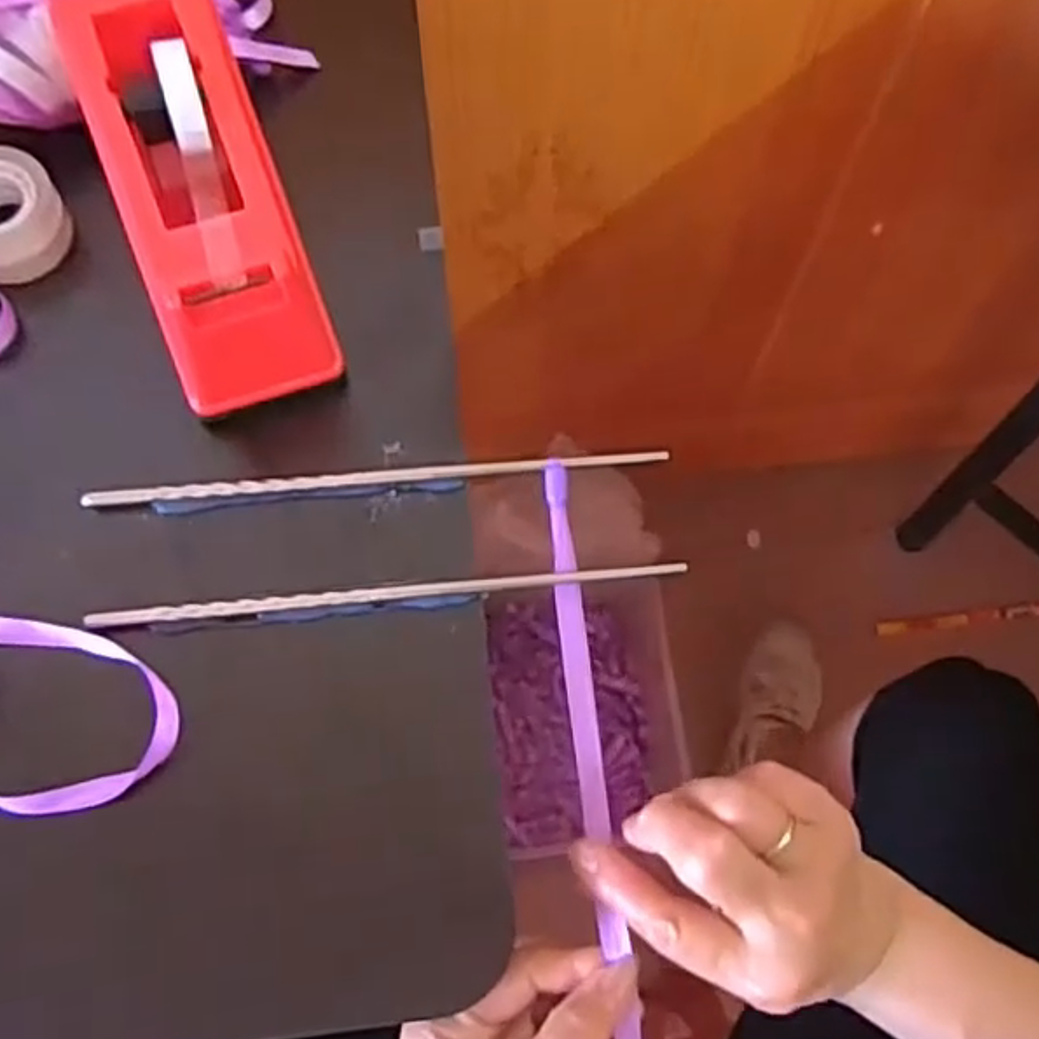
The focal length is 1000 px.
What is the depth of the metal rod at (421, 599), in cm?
38.1
